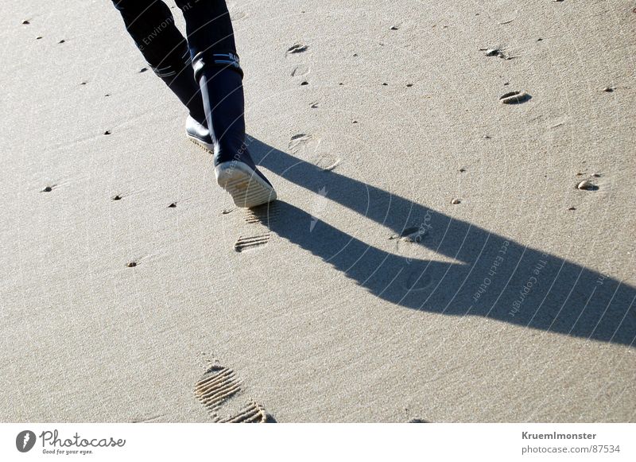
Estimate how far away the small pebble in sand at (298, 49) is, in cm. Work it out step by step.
Edge pixels: (287, 49), (308, 47)
Real size ≈ 10.4 cm
Apparent size = sqrt((308 - 287)^2 + (49 - 47)^2) = 21 px
Focal length ≈ 810 px
Distance = focal length * real size / apparent size = 810 * 10.4 / 21 = 401.1 cm
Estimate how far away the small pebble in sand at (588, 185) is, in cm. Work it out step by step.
Edge pixels: (575, 186), (598, 187)
Real size ≈ 7.7 cm
Apparent size = sqrt((598 - 575)^2 + (187 - 186)^2) = 23 px
Distance = focal length * real size / apparent size = 810 * 7.7 / 23 = 271.2 cm
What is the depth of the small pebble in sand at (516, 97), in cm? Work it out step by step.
Edge pixels: (499, 100), (530, 95)
Real size ≈ 12.3 cm
Apparent size = sqrt((530 - 499)^2 + (100 - 95)^2) = 31 px
Distance = focal length * real size / apparent size = 810 * 12.3 / 31 = 321.4 cm
